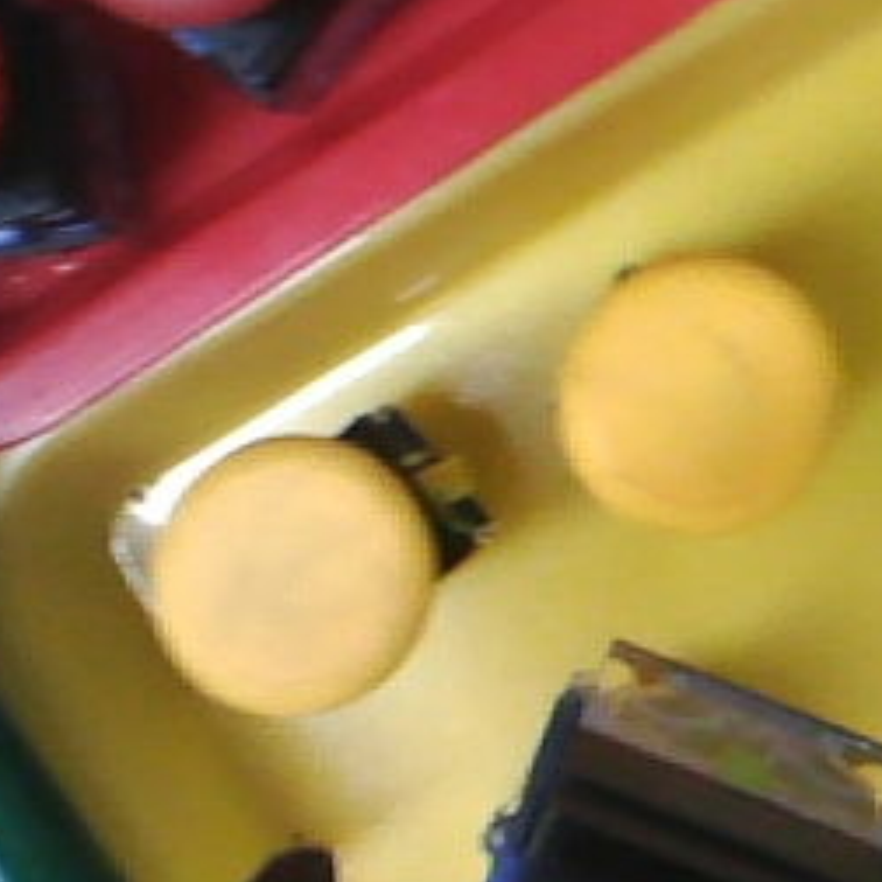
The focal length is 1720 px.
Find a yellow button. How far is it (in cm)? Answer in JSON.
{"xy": [701, 372], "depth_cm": 23.0}
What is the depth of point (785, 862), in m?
0.14
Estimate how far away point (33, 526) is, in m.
0.29
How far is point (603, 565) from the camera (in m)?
0.30
